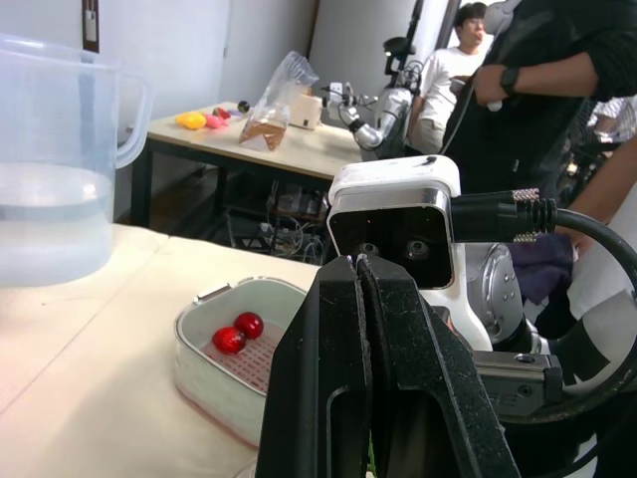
real distance the point at (494, 325) to the point at (519, 27):
94.2 centimeters
depth of the point at (130, 414):
33.5 centimeters
the point at (544, 30) distance from the point at (130, 414):
108.2 centimeters
the point at (494, 325) camera depth:
25.4 centimeters
farther from viewpoint the point at (250, 433) vs the point at (544, 30):
The point at (544, 30)
est. distance the point at (376, 225) to the point at (250, 433):
24.9 centimeters
